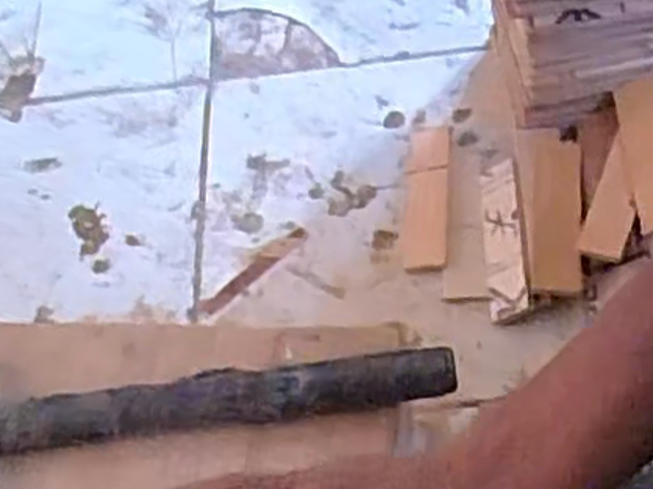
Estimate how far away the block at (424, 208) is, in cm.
75.7
